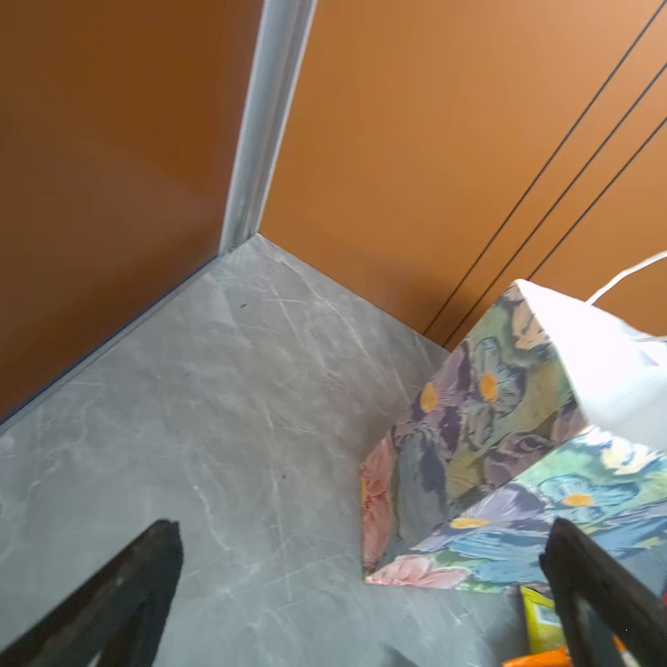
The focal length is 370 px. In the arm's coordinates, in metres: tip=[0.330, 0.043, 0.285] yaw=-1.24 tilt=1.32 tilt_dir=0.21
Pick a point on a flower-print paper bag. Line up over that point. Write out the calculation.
Flower-print paper bag: at (556, 420)
Spot straight below the gripper: below the picture
Error right in the picture ≈ 0.119 m
Error up in the picture ≈ 0.078 m
Picture right, in the arm's axes = (cos(yaw), sin(yaw)) = (cos(-1.24), sin(-1.24)) = (0.325, -0.946)
Picture up, in the arm's axes = (-sin(yaw), cos(yaw)) = (0.946, 0.325)
Move = error right · picture right + error up · picture up = 0.119 · (0.325, -0.946) + 0.078 · (0.946, 0.325) = (0.112, -0.087) m
Target = tip + move = (0.330, 0.043) + (0.112, -0.087) = (0.442, -0.044) m
Length of the move = √(0.112² + (-0.087)²) = 0.142 m
Lined up before moving (within 0.02 m)? 0.142 ≥ 0.02, so no
